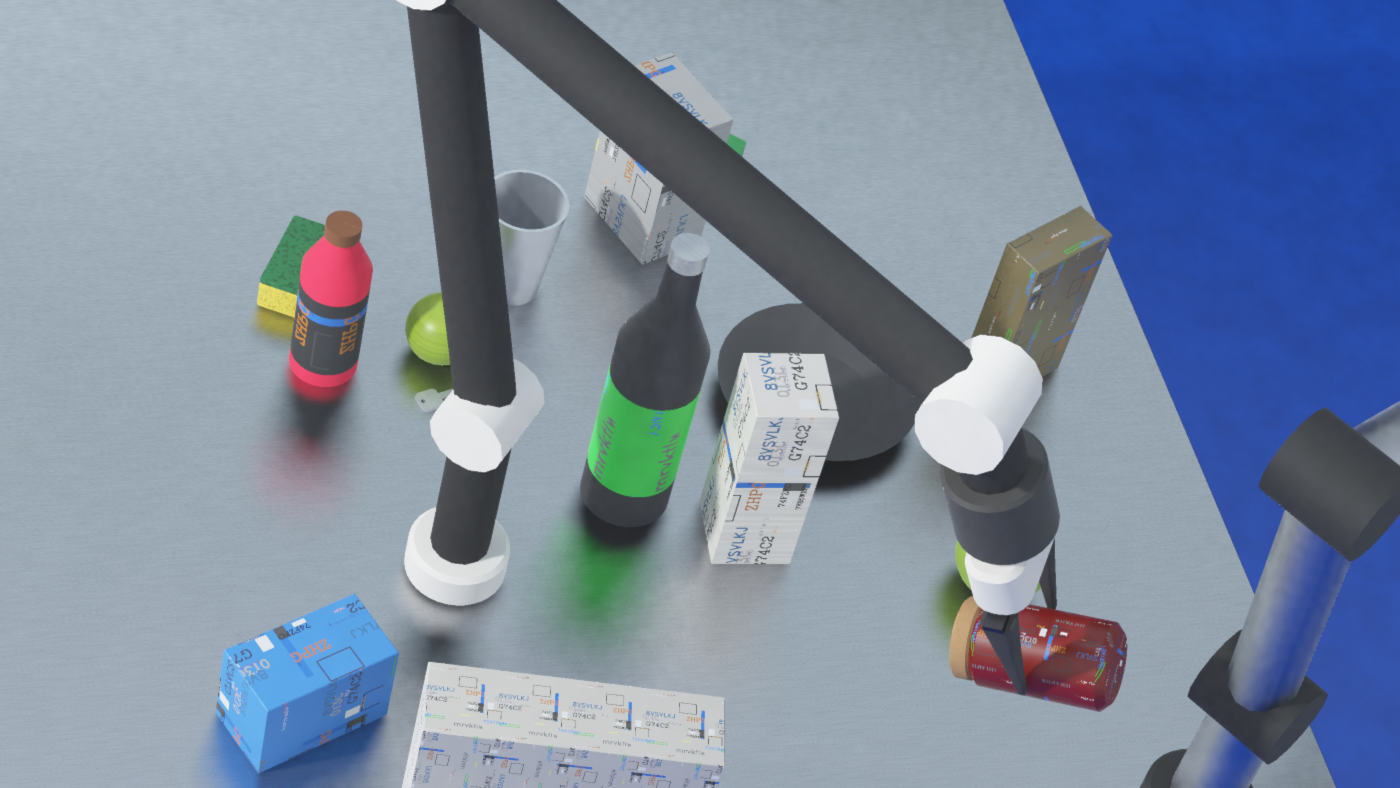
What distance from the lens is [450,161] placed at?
89.24 inches

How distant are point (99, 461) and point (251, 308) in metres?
0.217

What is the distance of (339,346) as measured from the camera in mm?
2668

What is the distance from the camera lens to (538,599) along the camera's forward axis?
2.598m

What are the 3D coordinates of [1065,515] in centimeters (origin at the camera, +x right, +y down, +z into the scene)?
(31.7, 10.5, 276.7)

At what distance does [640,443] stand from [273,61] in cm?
61.2

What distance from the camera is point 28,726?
2426 mm

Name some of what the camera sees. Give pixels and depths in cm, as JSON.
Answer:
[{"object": "box", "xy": [1044, 286], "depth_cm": 273.1}, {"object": "jar", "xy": [1049, 656], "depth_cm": 230.9}]

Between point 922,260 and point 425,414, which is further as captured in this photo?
point 922,260

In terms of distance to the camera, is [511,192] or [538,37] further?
[511,192]

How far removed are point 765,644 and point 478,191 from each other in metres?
0.521

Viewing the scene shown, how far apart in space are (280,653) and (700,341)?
0.414 m

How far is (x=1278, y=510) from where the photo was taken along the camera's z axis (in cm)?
364.7

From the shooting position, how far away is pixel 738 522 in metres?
2.618

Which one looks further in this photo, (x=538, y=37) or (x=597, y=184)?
(x=597, y=184)

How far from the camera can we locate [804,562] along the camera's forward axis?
2.677 metres

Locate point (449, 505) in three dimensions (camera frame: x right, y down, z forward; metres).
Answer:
(-0.197, 0.088, 2.516)

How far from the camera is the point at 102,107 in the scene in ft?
9.420
